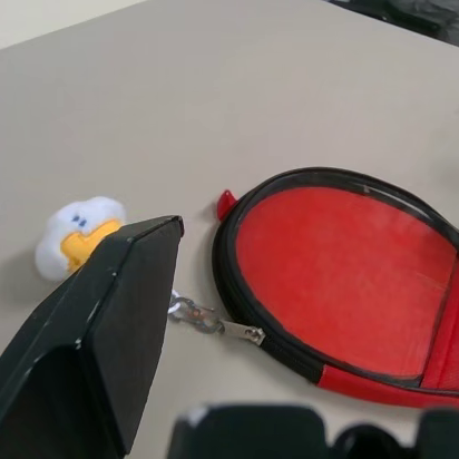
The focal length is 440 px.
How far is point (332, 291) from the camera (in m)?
0.266
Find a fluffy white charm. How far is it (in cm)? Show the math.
Pixel: (82, 224)
Opposite edges: (38, 268), (109, 199)
Size in pixels = √((109 - 38)² + (268 - 199)²) = 99 px
Physical size ≈ 5.3 cm
Depth = focal length · physical size / size in pixels = 440 · 5.3 / 99 = 23.6 cm
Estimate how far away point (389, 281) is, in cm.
28.2
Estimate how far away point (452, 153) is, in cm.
41.9
